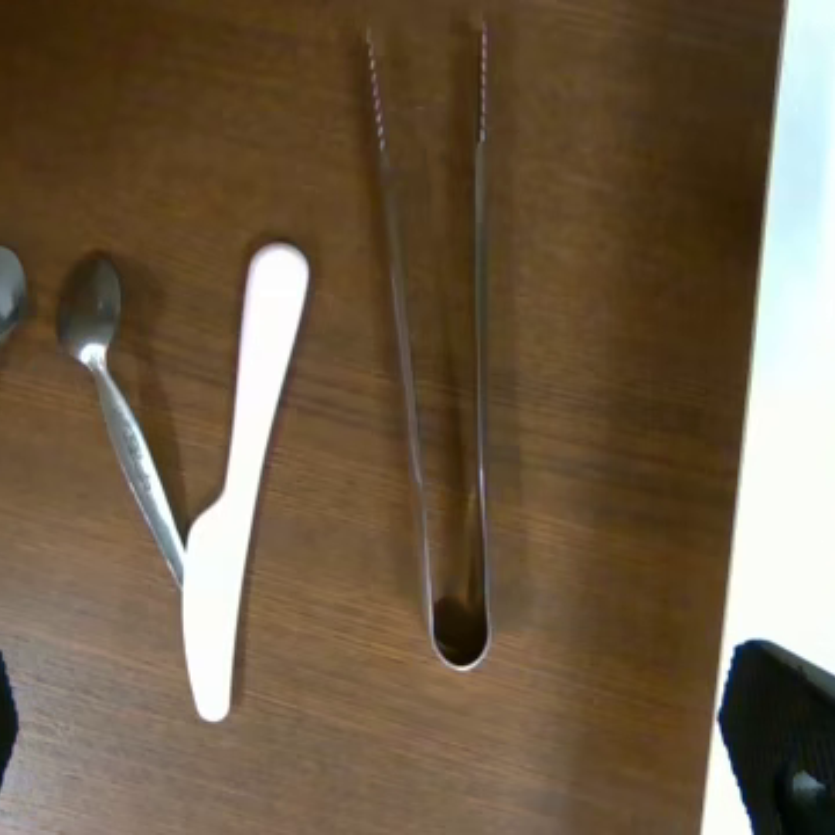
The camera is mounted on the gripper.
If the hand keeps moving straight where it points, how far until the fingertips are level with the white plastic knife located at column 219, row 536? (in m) 0.16 m
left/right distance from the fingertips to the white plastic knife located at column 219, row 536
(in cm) left by 6 cm
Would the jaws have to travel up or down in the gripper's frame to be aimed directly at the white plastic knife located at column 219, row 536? down
